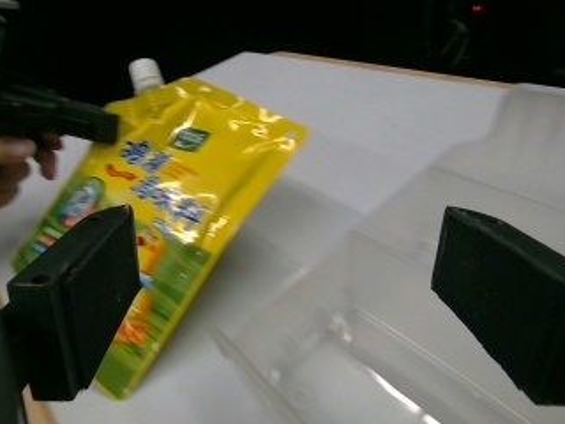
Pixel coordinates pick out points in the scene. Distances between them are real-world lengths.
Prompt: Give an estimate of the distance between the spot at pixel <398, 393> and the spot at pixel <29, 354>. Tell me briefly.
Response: About 183 millimetres apart.

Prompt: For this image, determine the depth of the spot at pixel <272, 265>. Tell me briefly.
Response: 277 millimetres.

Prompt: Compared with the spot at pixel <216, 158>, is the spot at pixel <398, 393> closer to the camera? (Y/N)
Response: Y.

